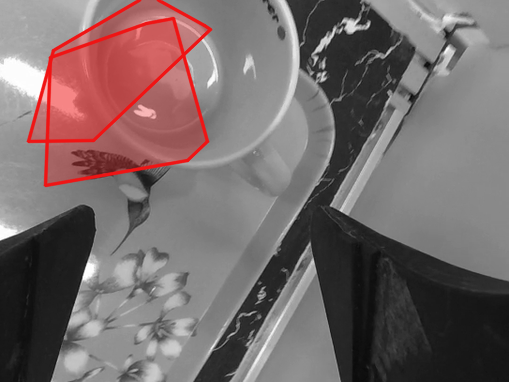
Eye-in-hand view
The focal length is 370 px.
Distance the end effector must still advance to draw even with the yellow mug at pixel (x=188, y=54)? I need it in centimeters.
Something like 10.8cm.
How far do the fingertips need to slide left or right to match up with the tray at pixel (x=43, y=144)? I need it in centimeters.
Roughly 9.2cm to the left for the tray at pixel (x=43, y=144).
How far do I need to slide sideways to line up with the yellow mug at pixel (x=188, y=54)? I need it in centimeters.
Approximately 1.0cm to the left.
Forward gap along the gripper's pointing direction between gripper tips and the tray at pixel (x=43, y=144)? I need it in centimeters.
About 6.3cm, forward only.
